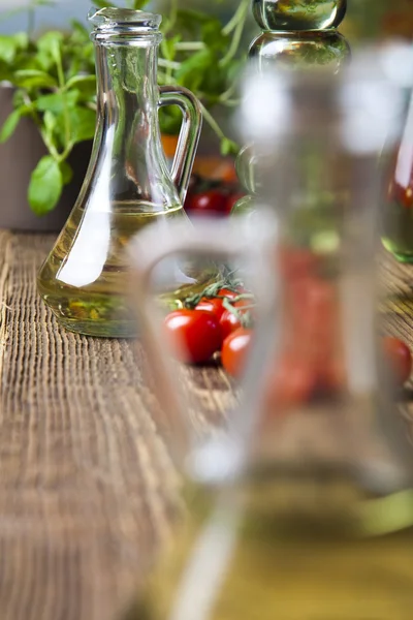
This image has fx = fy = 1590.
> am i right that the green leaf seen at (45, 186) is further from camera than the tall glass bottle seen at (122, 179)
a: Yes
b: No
a
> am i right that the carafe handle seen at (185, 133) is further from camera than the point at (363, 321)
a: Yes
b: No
a
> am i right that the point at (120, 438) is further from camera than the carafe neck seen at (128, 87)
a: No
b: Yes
a
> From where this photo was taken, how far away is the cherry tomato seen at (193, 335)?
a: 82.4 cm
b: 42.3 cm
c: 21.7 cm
a
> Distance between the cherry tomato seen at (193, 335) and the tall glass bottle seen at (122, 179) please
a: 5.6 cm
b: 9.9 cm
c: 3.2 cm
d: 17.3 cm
b
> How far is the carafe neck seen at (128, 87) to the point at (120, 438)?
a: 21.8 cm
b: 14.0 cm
a
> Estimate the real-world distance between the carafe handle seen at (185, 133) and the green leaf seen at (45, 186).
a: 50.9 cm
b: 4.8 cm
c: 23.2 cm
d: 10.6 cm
c
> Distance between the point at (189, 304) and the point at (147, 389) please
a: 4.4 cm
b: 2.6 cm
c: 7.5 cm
c
